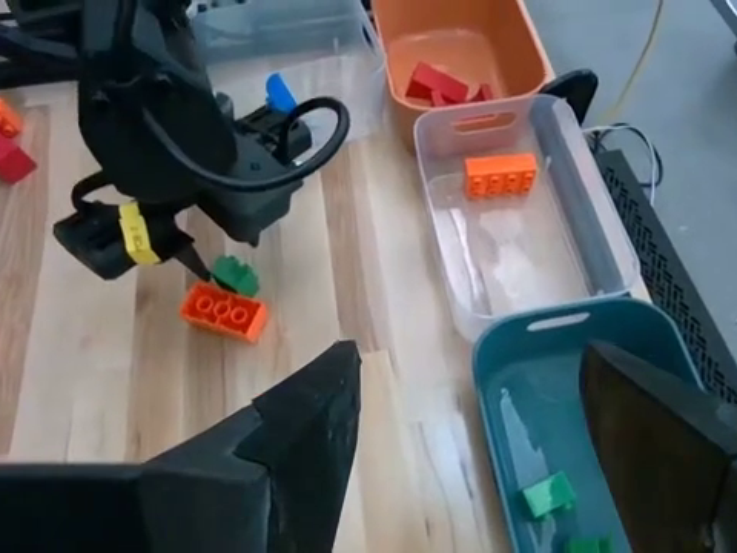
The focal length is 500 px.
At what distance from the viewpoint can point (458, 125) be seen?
0.448 m

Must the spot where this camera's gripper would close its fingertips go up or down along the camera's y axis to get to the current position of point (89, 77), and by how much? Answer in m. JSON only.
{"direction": "up", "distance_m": 0.106}

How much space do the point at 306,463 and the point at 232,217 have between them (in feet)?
0.885

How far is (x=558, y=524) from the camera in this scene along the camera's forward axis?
1.128 feet

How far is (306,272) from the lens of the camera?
46.0cm

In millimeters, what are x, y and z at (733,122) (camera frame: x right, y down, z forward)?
(1241, -527, 1569)

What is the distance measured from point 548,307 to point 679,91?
5.780 feet

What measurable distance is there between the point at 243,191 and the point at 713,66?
6.756 feet

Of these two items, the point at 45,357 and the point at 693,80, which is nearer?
the point at 45,357

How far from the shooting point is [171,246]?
34.8 cm

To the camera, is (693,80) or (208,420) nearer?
(208,420)

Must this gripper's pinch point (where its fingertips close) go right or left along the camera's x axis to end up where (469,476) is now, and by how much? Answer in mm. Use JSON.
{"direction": "right", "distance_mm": 55}

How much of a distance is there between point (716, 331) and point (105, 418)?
76.1 cm

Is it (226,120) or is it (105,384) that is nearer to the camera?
(226,120)

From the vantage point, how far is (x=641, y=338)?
353mm

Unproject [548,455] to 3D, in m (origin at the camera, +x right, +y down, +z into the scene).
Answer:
(0.138, 0.137, 0.368)

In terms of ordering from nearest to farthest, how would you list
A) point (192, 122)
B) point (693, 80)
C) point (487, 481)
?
point (192, 122) < point (487, 481) < point (693, 80)

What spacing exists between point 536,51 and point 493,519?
41.8 cm

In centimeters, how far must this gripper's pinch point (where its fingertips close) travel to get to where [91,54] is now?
21.4

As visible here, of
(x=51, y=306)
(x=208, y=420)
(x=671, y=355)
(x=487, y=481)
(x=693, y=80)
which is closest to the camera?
(x=671, y=355)

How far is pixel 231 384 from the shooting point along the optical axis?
0.419 metres

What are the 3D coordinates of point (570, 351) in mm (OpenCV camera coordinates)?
(166, 61, 395)

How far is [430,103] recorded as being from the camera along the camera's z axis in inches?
21.04

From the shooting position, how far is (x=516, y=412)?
385 millimetres

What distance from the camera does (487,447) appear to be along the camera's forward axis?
0.378 meters

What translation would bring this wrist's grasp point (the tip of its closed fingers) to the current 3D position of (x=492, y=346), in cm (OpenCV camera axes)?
(6.8, 3.1, 24.5)

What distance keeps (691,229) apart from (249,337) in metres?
1.463
